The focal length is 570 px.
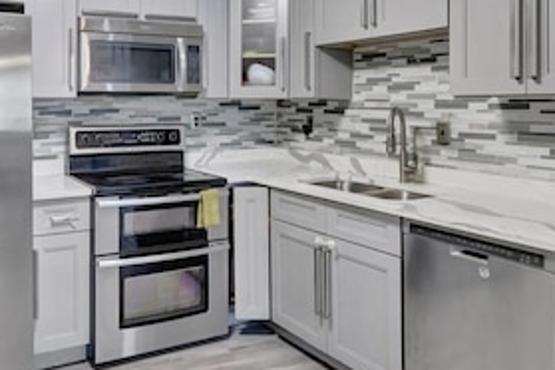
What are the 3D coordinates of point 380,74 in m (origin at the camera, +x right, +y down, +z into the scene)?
(0.63, -0.70, 3.61)

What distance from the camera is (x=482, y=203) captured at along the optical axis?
2839 mm

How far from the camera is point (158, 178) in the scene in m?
3.46

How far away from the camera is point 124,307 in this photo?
313 cm

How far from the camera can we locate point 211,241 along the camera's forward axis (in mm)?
3411

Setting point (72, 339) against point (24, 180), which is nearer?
point (24, 180)

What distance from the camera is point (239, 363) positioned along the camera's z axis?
326 cm

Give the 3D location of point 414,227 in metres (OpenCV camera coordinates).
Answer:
(0.58, 0.17, 2.61)

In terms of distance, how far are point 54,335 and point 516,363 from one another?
85.8 inches

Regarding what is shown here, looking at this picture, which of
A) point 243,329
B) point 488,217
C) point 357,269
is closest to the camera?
point 488,217

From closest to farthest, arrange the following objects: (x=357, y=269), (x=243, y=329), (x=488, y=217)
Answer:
(x=488, y=217) < (x=357, y=269) < (x=243, y=329)

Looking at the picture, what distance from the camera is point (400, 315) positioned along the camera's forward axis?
8.95 ft

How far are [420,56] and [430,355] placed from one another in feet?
5.36

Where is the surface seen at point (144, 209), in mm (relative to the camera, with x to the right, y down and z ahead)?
(-754, 133, 3153)

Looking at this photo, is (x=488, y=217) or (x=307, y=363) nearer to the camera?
(x=488, y=217)

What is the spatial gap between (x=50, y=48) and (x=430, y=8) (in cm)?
209

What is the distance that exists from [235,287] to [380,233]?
3.77 feet

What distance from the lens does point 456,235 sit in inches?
95.6

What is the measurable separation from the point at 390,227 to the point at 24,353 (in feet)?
5.97

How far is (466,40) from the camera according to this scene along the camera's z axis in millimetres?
2713

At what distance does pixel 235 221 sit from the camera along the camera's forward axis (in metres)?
3.51

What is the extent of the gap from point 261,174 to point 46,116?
57.4 inches

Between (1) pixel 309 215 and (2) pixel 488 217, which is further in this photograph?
(1) pixel 309 215
